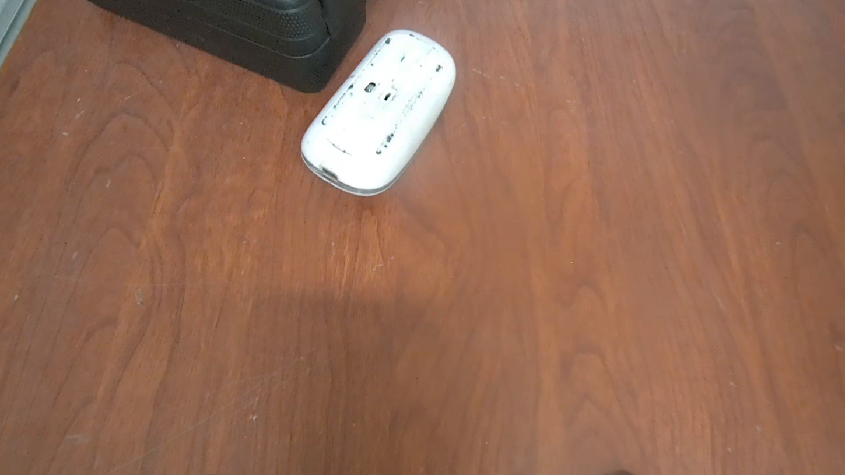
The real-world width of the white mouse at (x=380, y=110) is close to 6 centimeters.
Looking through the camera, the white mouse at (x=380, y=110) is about 22 centimeters away.
